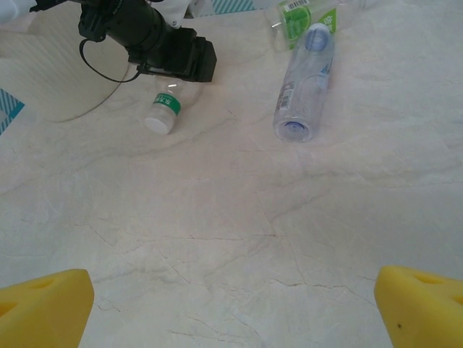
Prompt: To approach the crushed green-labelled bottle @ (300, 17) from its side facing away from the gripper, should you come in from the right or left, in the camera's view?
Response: Right

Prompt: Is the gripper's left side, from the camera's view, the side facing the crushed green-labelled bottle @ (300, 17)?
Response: No

